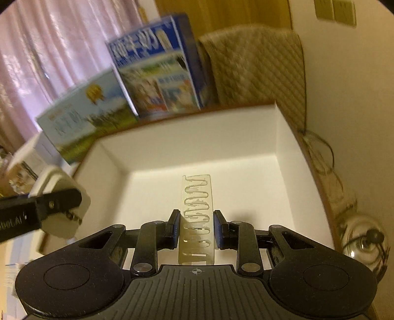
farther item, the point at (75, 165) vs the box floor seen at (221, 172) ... point at (75, 165)
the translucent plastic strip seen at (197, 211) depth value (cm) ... 13.7
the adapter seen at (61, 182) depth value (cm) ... 12.6
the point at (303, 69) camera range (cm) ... 57.4
